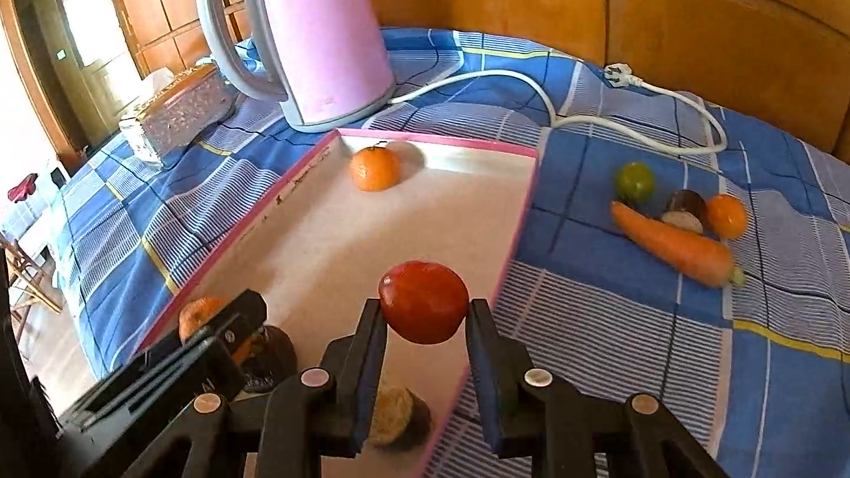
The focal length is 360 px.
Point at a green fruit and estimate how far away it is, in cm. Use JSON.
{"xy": [637, 182], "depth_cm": 23.6}
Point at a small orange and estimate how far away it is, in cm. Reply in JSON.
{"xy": [726, 215], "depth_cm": 19.9}
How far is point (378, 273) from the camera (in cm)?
23.0
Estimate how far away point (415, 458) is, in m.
0.142
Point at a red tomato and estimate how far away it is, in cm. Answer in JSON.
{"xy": [425, 302], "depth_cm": 11.1}
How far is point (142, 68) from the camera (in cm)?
107.0
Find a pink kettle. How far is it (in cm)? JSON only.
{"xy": [310, 27], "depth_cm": 31.7}
